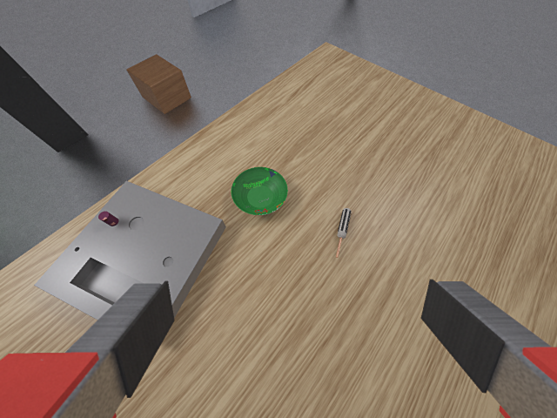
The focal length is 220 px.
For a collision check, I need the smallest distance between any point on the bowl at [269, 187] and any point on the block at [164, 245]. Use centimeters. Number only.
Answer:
3
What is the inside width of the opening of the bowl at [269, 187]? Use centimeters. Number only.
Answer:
10
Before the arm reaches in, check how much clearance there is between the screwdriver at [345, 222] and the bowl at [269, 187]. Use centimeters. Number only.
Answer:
10
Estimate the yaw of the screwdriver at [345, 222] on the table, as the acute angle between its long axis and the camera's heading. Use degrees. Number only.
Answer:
17
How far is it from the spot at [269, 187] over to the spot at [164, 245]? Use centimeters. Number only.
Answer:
21
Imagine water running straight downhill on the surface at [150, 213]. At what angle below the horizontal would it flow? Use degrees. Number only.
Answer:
0
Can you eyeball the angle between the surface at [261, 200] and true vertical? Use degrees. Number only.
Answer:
90
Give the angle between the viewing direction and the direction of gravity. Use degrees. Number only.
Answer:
27
